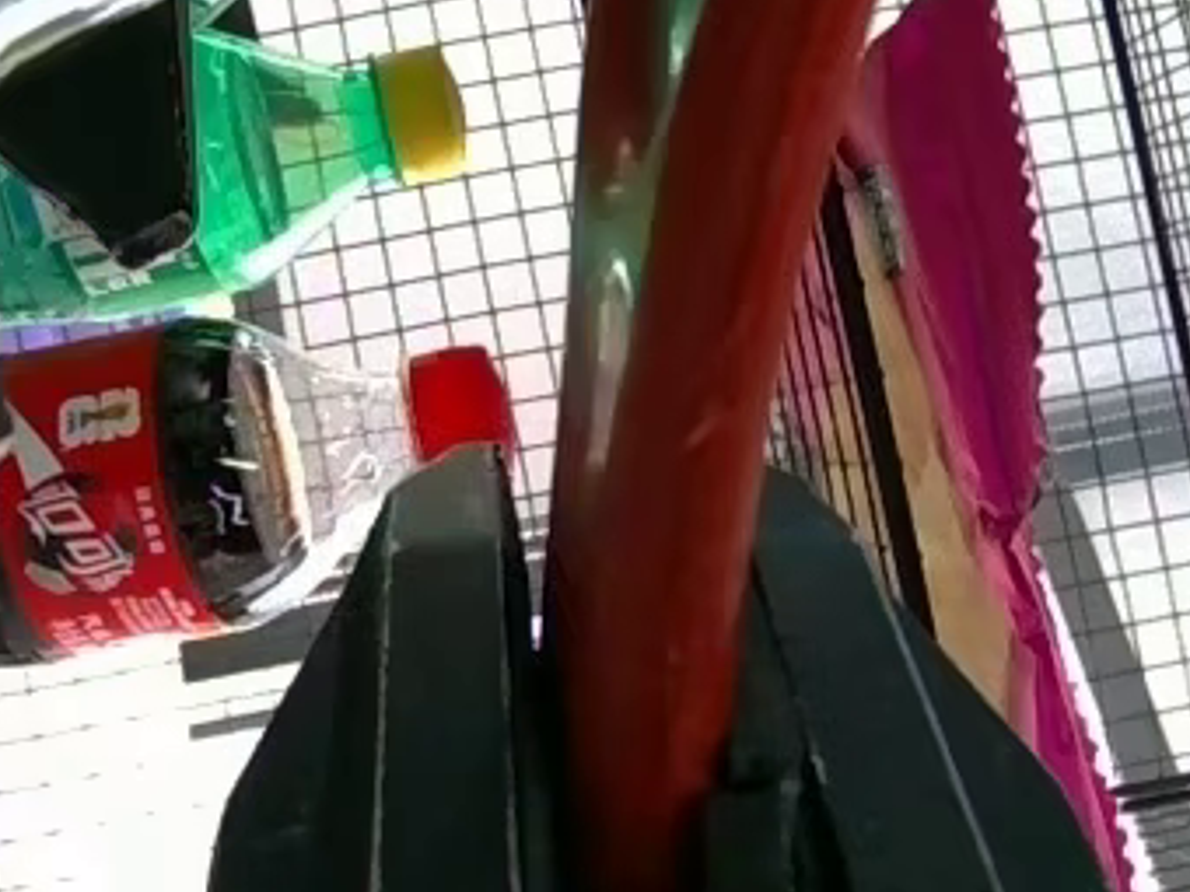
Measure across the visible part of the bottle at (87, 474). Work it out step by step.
True size ~ 5.3 cm
Edge pixels: (63, 347), (118, 639)
Size in the image = sqrt((118 - 63)**2 + (639 - 347)**2) = 297 px
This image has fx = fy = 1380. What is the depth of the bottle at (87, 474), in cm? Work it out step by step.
Distance = focal length * true size / size in the image = 1380 * 5.3 / 297 = 24.6 cm
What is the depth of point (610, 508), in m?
0.06
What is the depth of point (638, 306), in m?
0.06
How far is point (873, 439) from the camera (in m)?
0.17
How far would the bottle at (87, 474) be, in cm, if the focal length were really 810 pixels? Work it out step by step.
Distance = focal length * true size / size in the image = 810 * 5.3 / 297 = 14.5 cm
